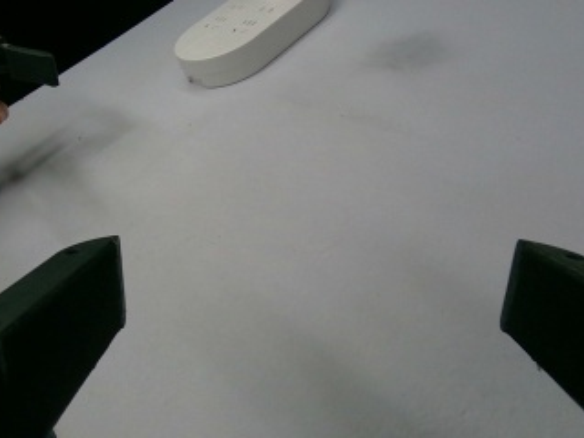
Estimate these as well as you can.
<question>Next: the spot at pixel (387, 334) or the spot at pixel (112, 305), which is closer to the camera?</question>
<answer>The spot at pixel (112, 305)</answer>
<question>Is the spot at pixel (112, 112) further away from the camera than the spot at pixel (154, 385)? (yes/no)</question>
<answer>Yes</answer>
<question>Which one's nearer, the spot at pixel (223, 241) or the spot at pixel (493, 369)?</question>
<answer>The spot at pixel (493, 369)</answer>
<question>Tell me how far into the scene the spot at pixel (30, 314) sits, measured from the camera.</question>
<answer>6.2 cm</answer>
